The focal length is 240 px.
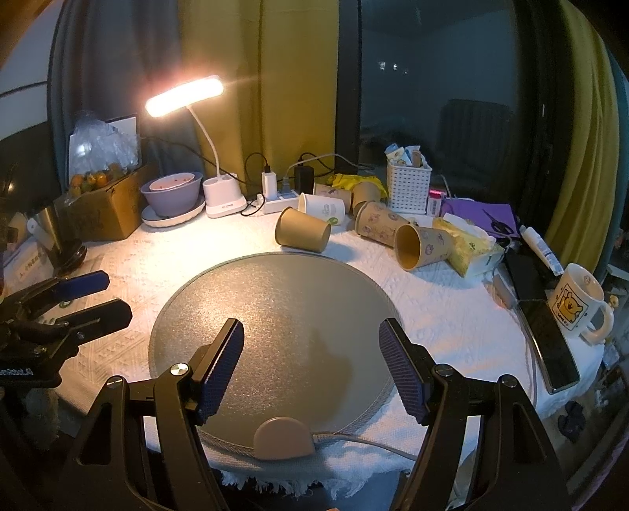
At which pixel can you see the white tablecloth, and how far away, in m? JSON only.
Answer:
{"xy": [432, 310], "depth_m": 0.296}

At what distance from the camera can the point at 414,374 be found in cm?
7.4

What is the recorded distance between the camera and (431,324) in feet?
0.91

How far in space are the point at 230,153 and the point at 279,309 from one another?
1.414 ft

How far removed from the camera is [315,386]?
0.21 m

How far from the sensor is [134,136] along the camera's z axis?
0.47m

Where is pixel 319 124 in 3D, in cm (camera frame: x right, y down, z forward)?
(2.1, -32.3, 52.6)

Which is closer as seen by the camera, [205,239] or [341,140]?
[205,239]

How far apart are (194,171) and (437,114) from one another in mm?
755

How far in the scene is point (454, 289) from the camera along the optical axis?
12.77 inches

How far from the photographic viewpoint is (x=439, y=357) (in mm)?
235

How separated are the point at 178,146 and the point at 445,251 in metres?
0.67

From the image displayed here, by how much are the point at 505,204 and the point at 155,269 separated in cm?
81.7

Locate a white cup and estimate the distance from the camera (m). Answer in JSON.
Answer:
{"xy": [321, 208], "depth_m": 0.457}

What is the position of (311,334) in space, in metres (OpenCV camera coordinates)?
(0.001, 0.089, 0.271)

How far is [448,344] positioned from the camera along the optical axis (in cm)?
24.8

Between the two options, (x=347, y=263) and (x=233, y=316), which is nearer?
(x=233, y=316)

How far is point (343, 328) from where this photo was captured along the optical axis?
0.909 ft

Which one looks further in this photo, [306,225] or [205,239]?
[205,239]
